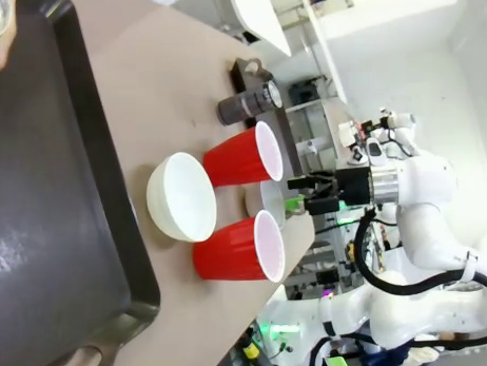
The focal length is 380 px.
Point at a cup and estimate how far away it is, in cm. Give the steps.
Position in the image: (247, 250)
Endpoints: (238, 280), (240, 221)
Apparent span = √((240 - 238)² + (280 - 221)²) = 59 px
True span ≈ 7.8 cm
Distance from the camera = focal length · true span / apparent span = 380 · 7.8 / 59 = 50.2 cm
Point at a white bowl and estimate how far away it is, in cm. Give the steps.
Position in the image: (180, 196)
Endpoints: (175, 153), (186, 240)
Apparent span = √((186 - 175)² + (240 - 153)²) = 88 px
True span ≈ 10.5 cm
Distance from the camera = focal length · true span / apparent span = 380 · 10.5 / 88 = 45.3 cm
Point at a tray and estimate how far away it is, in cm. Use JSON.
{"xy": [7, 259], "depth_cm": 28.4}
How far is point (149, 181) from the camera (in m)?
0.448
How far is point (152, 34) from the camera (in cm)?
55.4
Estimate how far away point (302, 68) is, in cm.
361.7
